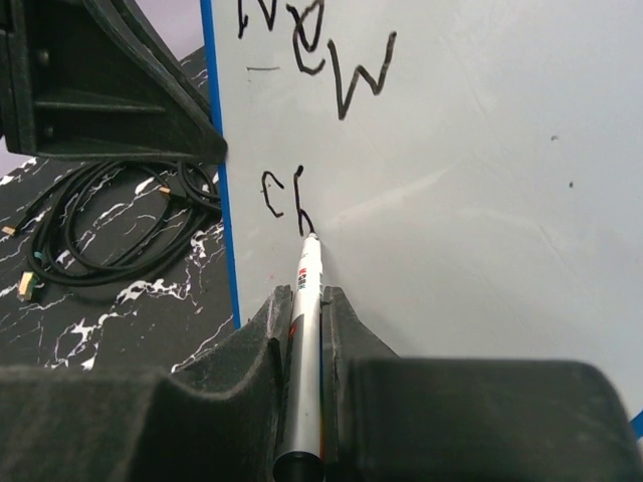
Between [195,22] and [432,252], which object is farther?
[195,22]

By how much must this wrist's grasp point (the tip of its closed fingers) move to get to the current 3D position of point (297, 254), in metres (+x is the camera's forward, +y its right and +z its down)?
(0.069, -0.007, -0.012)

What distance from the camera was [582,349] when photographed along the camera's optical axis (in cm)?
14.8

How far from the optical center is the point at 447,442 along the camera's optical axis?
0.03 meters

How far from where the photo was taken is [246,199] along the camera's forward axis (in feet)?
0.73

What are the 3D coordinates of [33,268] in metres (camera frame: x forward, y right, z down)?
(0.387, -0.254, 0.024)

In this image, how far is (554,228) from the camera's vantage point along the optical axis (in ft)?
0.44

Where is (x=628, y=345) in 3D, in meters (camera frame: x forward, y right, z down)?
(0.137, 0.099, 0.034)

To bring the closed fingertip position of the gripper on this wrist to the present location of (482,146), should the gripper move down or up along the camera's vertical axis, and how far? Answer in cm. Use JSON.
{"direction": "up", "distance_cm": 4.9}

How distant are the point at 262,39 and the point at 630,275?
0.15 m

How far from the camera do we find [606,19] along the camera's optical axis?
10.2 centimetres

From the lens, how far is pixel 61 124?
0.18m

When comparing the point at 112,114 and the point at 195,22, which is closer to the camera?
the point at 112,114

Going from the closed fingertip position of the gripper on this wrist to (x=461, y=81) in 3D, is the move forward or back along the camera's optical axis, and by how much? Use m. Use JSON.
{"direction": "back", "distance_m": 0.020}

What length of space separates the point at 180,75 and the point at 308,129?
68 mm

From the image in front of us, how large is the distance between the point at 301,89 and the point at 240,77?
0.03 metres

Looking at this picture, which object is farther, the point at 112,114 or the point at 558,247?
the point at 112,114

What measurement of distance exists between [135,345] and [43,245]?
0.15 meters

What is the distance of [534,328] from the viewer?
156 millimetres

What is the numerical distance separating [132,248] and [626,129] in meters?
0.39

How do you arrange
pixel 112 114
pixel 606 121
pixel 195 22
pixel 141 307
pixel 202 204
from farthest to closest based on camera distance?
1. pixel 195 22
2. pixel 202 204
3. pixel 141 307
4. pixel 112 114
5. pixel 606 121

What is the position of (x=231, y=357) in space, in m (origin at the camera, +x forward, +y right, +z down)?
(0.084, -0.017, 0.023)

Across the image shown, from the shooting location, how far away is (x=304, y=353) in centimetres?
10.1

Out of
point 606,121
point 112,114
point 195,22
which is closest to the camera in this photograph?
point 606,121

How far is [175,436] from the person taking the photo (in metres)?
0.03

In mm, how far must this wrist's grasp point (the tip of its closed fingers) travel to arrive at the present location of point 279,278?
90

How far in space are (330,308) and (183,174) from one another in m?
0.35
